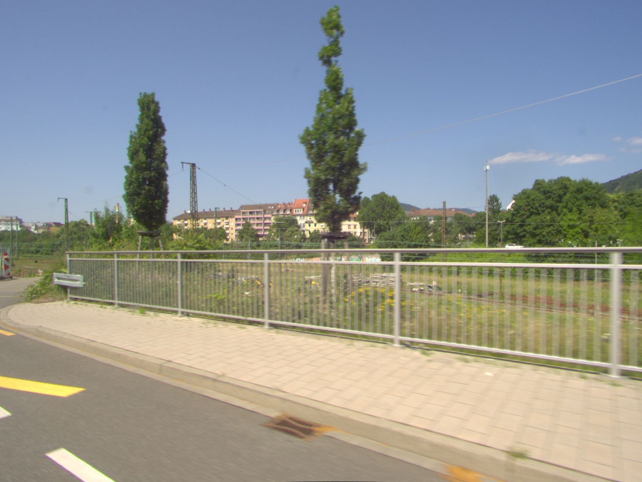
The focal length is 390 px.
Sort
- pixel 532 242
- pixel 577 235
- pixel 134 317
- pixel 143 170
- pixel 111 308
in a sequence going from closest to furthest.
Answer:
pixel 134 317 < pixel 111 308 < pixel 143 170 < pixel 577 235 < pixel 532 242

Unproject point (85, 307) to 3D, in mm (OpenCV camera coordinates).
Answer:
(-5643, 1537, 9597)

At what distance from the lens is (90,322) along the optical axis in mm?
7595

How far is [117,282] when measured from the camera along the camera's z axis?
964cm

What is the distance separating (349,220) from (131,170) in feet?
24.6

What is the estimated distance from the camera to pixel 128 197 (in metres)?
12.3

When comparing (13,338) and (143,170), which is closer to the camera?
(13,338)

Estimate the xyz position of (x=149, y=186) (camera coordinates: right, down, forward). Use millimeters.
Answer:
(-5271, -1617, 12316)

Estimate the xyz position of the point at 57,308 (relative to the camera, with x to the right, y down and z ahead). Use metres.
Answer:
(-6.29, 1.55, 9.58)

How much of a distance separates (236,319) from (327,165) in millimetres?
3523

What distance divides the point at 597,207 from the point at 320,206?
83.7 metres

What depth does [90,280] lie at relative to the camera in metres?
10.6

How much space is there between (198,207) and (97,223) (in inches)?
475

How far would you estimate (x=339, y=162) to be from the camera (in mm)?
8250

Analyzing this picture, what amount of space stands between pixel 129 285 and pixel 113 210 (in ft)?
81.1

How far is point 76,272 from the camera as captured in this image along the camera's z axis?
11.0m

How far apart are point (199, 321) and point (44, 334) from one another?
2530mm

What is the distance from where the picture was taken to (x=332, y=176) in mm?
8178

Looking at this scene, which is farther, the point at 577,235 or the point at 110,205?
the point at 577,235

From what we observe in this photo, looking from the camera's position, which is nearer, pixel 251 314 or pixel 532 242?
pixel 251 314

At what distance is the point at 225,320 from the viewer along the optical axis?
7652 millimetres

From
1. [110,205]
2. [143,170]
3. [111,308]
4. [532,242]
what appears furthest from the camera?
[532,242]

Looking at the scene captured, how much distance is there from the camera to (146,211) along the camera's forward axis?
1236 cm
